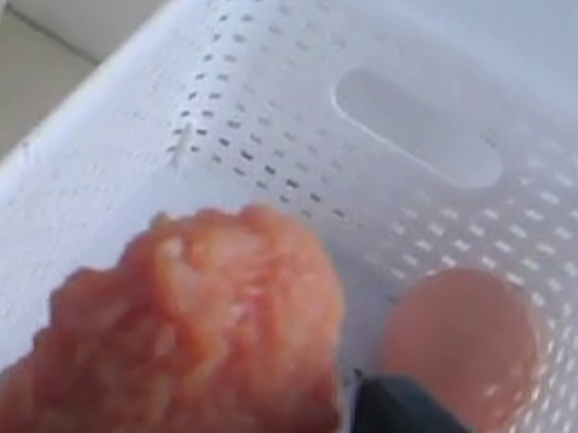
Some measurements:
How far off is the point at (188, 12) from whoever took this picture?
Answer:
28.5 cm
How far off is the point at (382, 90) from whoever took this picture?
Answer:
32.9 cm
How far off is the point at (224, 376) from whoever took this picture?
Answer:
10.7 cm
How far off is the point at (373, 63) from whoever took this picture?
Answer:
32.3 cm
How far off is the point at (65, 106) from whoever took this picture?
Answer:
23.9 cm
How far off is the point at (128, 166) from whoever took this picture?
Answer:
32.1 cm
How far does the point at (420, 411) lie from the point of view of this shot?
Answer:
11.0 cm
